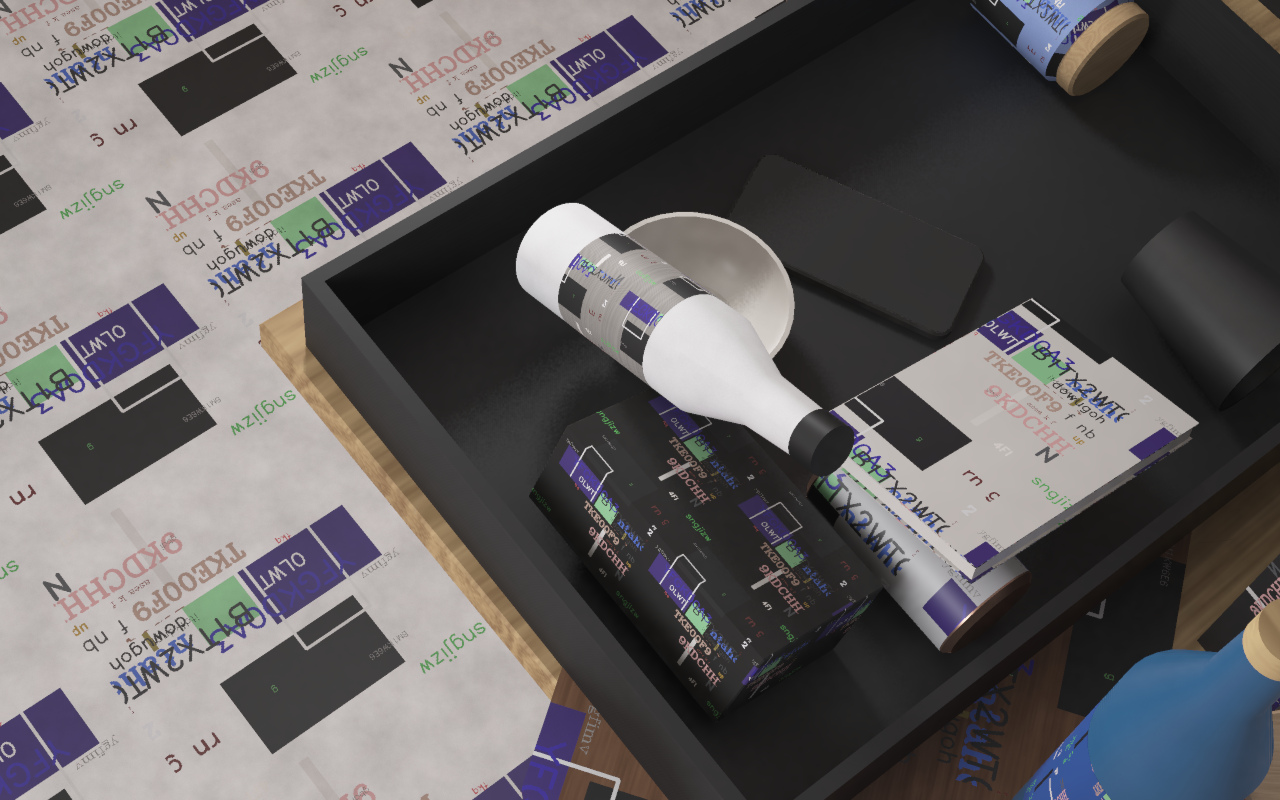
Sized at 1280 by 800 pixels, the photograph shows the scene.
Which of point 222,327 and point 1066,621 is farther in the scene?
point 222,327

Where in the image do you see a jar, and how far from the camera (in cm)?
[1069, 36], 125.8 cm

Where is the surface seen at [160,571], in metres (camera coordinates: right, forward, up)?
(-0.507, 2.083, -0.181)

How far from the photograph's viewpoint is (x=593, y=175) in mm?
1215

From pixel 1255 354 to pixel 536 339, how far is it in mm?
419

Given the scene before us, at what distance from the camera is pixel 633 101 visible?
1.178 meters

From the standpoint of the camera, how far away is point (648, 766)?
104.7 cm

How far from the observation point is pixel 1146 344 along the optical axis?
1222 millimetres

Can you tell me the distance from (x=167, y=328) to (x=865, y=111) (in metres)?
1.164

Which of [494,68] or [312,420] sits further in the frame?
[494,68]

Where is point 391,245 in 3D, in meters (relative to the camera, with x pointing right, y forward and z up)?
(-0.140, 1.113, 0.087)

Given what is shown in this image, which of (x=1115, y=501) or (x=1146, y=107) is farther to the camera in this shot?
(x=1146, y=107)

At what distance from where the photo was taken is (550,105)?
2.436m

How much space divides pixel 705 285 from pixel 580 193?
0.099 meters

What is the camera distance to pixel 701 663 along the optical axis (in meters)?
1.028

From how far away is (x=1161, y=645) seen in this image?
1126mm

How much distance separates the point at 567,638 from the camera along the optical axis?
104.4 cm

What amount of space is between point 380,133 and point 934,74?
119.8cm
